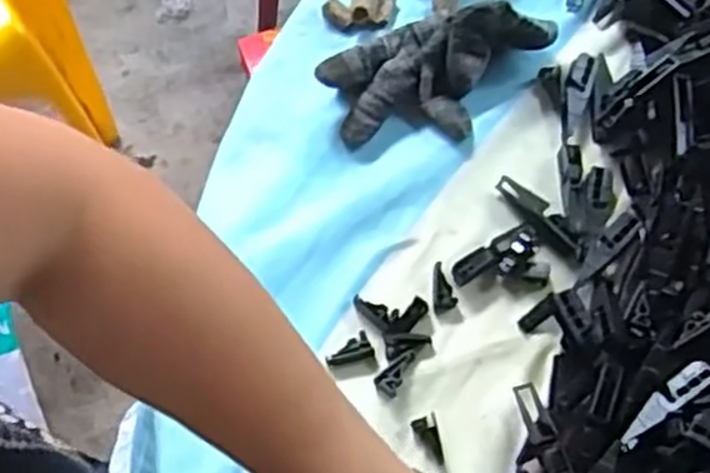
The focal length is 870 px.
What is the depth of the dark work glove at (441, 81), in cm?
59.2
